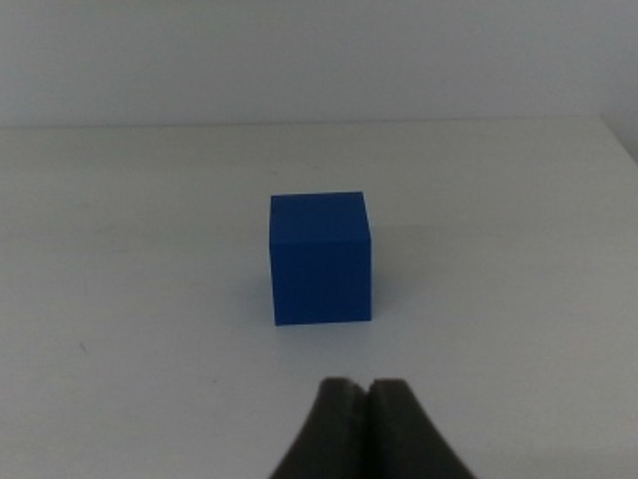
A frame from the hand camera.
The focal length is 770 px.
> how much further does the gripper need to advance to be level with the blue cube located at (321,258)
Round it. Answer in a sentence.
The fingertips would come level with the blue cube located at (321,258) after a forward move of 10 in.
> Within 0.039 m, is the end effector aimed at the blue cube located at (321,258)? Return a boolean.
False
